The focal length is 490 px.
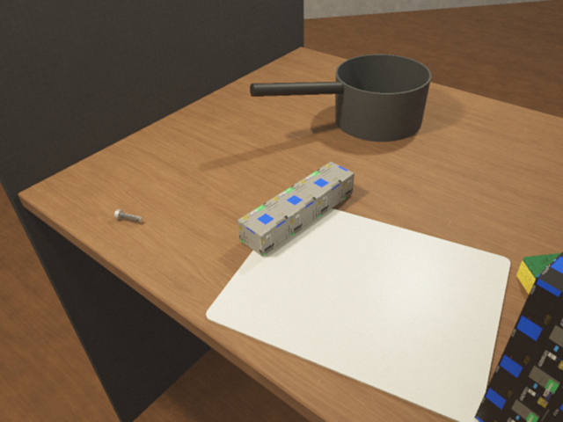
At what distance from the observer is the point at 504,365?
0.413 meters

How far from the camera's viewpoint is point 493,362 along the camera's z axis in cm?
52.8

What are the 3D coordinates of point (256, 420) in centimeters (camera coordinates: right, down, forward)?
(-6.6, 55.6, 128.9)

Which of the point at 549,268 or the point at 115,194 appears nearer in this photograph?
the point at 549,268

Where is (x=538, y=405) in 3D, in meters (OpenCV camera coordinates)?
(0.213, 0.161, 0.403)

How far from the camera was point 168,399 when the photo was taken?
134.3cm

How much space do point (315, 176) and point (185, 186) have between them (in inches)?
8.55

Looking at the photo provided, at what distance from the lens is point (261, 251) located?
0.651m

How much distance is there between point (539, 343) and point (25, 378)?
4.753 feet

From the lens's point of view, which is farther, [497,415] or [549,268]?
[497,415]

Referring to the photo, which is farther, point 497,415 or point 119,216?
point 119,216

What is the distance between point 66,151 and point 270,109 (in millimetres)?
392

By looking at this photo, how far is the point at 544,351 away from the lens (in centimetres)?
37.3

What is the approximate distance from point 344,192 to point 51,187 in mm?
479

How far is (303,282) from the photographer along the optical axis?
2.038 feet

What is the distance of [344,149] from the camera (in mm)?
863

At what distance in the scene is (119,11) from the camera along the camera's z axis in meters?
0.808
